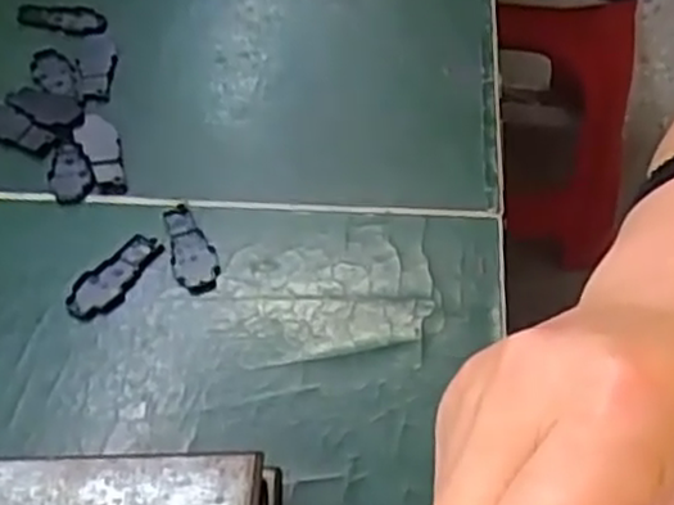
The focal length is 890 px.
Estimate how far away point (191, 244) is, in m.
0.328
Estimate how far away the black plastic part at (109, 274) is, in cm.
32.2
